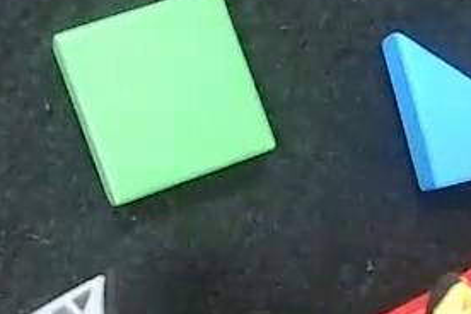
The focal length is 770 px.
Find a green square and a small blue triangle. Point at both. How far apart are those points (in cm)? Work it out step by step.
Green square: pixel (157, 74), depth: about 15.2 cm
Small blue triangle: pixel (465, 133), depth: about 16.4 cm
Difference in the image plane: about 6.6 cm
Depth difference = 16.4 - 15.2 = 1.2 cm
Straight-line distance = sqrt(difference in the image plane^2 + depth difference^2) = sqrt(6.6^2 + 1.2^2) = 6.7 cm
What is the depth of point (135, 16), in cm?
15.3
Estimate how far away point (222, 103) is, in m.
0.154
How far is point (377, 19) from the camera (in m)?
0.172
